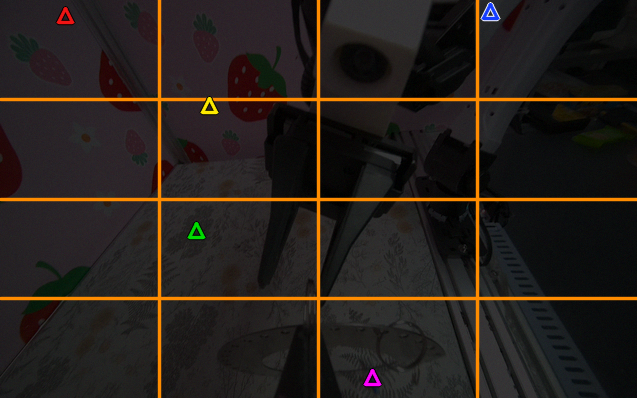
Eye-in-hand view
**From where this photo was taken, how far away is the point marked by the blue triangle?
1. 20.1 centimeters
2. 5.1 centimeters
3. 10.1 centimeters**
1

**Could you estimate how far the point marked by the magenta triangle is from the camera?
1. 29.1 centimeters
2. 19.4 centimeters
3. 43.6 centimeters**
1

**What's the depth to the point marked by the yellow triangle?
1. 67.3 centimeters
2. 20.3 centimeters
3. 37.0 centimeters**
1

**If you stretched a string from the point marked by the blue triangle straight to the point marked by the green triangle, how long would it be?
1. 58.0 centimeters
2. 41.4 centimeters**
1

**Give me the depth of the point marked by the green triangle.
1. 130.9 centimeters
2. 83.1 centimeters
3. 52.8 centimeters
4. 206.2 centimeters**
3

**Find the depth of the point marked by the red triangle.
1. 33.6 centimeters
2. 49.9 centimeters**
2

